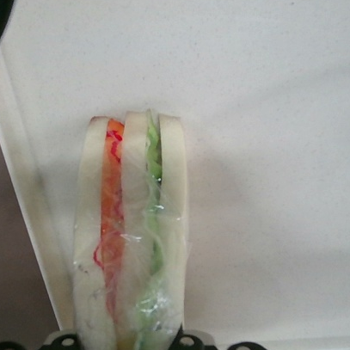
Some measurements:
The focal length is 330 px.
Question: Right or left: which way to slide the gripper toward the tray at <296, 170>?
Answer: Right, as far as I can tell.

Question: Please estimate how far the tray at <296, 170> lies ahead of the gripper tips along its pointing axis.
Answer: That'd be 2.4cm.

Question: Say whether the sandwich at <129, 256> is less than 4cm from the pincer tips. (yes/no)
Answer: No.

